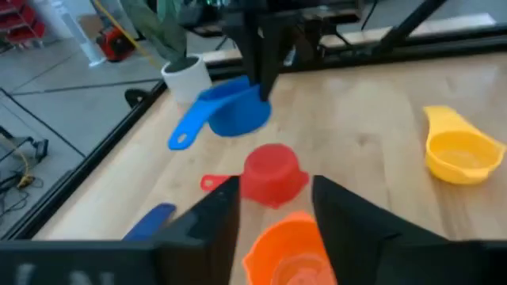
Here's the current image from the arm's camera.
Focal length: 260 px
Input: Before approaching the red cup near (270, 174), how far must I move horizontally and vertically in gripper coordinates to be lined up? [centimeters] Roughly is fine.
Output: Right by 1 cm; down by 8 cm
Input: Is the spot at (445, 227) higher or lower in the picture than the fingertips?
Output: Lower
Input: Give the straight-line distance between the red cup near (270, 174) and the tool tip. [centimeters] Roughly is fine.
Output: Approximately 20 cm
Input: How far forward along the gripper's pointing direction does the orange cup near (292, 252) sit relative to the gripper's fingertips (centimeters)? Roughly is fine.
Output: Approximately 11 cm
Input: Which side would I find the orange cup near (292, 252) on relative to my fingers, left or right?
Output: Right
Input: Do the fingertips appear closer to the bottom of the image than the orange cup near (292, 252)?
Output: No
